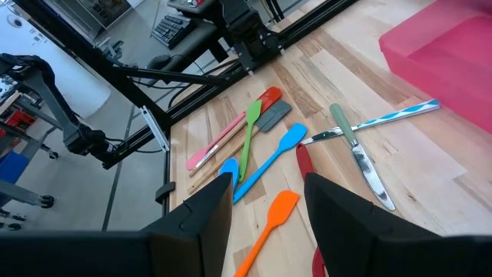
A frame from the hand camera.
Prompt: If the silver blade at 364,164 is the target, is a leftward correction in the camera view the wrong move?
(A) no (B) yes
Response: (B)

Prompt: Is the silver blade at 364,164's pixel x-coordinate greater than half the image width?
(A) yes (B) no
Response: (A)

